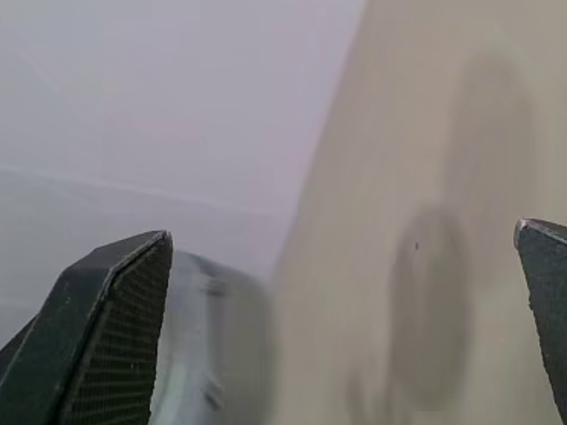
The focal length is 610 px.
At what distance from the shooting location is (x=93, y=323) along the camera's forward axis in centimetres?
7.1

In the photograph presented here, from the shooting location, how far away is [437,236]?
27.7 cm

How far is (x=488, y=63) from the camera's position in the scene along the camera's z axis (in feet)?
0.830

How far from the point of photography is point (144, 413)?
0.090m

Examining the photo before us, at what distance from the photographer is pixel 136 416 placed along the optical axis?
0.086 meters

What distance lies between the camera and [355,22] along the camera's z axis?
622mm

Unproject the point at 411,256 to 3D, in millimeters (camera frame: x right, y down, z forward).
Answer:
(65, 22, 307)

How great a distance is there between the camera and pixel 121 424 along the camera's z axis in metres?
0.078

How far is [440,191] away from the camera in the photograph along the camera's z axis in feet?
0.927

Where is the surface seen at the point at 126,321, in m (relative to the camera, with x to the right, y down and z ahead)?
(-0.021, 0.014, 0.080)

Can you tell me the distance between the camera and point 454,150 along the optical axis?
27.2 centimetres
